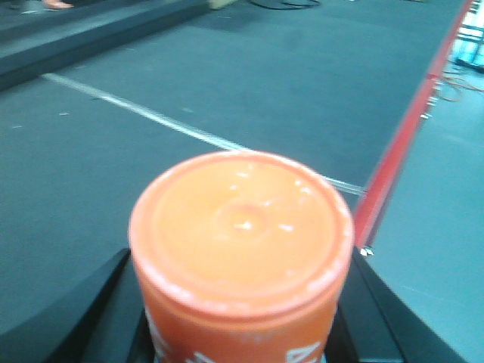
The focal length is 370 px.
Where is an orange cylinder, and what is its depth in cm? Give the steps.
Position in the image: (240, 226)
Edge pixels: (132, 257), (350, 257)
Span in the image = 350 - 132 = 218 px
Physical span ≈ 4.7 cm
Depth = focal length · physical span / span in the image = 370 · 4.7 / 218 = 8.0 cm
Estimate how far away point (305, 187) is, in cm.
9.6
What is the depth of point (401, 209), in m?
1.614
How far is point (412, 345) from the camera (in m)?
0.073
